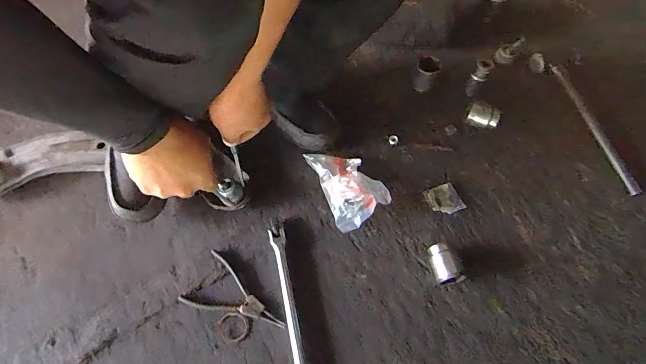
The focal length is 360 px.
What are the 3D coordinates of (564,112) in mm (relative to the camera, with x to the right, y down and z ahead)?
(511, -147, 770)

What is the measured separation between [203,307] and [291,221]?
20.2 cm

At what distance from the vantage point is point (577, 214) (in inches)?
25.87

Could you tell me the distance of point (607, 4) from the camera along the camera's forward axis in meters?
1.035

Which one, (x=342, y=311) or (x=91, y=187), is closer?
(x=342, y=311)

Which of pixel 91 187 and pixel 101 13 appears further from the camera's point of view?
pixel 91 187

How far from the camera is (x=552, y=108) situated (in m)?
0.785

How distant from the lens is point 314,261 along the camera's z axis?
62.5cm

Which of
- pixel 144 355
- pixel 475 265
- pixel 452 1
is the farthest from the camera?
pixel 452 1

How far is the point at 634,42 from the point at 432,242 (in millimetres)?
859

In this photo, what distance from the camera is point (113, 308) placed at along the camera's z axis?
58.4 centimetres

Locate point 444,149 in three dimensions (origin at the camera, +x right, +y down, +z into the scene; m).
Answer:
(0.246, -0.066, 0.737)

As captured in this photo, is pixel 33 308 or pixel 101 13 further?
pixel 33 308

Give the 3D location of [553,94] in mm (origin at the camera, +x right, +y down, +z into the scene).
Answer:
(499, -188, 788)

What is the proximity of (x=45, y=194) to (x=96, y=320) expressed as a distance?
0.889 ft

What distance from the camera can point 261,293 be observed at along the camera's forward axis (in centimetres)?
58.5

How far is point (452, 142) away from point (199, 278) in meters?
0.543

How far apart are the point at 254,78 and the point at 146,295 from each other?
16.48 inches

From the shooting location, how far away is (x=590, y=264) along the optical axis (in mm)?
623

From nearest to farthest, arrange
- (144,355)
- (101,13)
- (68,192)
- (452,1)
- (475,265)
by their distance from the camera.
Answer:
(101,13) → (144,355) → (475,265) → (68,192) → (452,1)

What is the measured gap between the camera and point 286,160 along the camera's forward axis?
0.705m

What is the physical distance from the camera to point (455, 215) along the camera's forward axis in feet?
2.149

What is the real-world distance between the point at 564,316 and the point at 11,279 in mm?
907
